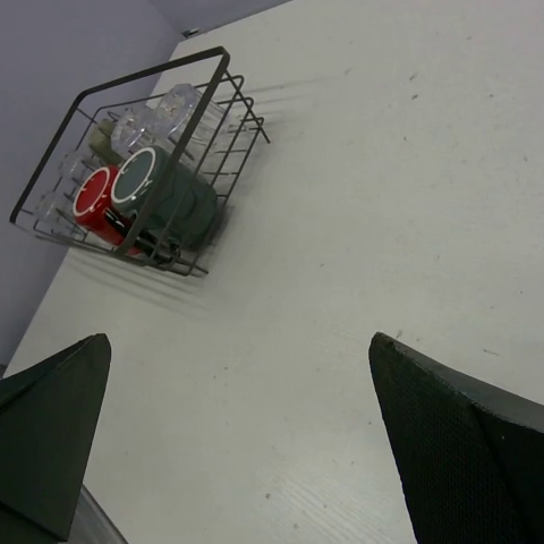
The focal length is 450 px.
[INFO] the dish rack located at column 162, row 254 left-right offset relative to the gripper: left 84 mm
[INFO] remaining stroke from fingertips to the dish rack located at column 162, row 254: 247 mm
